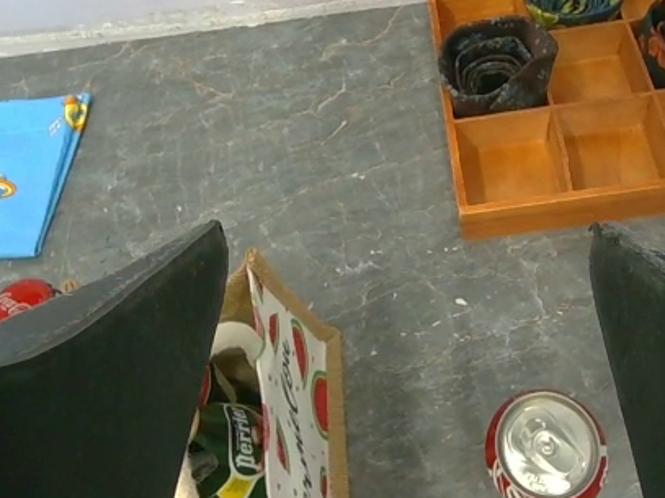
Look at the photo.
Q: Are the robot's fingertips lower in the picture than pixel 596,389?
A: No.
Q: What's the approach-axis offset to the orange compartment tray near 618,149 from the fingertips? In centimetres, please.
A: 27.8 centimeters.
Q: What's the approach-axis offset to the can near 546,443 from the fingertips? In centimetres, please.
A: 1.6 centimeters.
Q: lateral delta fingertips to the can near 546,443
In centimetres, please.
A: 7.1 centimeters right.
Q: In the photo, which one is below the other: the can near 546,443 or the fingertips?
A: The can near 546,443.
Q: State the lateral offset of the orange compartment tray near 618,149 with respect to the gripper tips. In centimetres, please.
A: 17.9 centimeters right.
